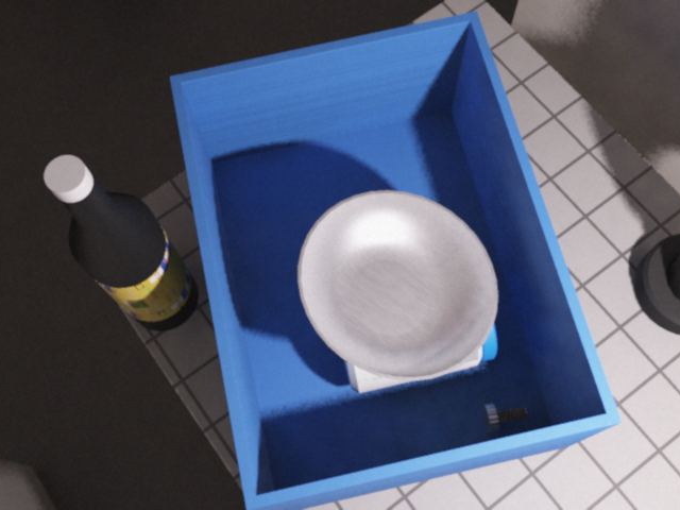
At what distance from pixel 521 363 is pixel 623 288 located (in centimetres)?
13.9

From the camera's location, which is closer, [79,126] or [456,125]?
[456,125]

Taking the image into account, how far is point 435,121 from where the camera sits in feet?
2.958

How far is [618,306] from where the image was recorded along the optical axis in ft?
2.703

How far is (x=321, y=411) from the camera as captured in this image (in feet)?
2.593

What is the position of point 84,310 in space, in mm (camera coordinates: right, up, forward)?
(-487, -106, 1480)

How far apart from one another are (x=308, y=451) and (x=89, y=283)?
863 millimetres

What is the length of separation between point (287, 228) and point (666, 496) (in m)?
0.466

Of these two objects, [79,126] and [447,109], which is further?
[79,126]

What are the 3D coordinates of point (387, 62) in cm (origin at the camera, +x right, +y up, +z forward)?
(4.7, 19.3, 78.2)

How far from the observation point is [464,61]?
80.1cm

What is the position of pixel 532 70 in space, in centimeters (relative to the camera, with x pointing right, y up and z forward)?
(22.7, 21.7, 92.5)

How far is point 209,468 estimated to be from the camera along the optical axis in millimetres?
1375

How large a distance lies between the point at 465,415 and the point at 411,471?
0.630 feet

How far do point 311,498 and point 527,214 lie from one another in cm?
31.2

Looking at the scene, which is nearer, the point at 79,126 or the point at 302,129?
the point at 302,129

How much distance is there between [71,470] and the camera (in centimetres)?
137.9

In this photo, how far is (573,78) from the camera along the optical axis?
1.130 metres

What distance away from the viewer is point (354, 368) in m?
0.728

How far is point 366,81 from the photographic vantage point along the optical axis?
31.72 inches

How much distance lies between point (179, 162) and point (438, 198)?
848 mm
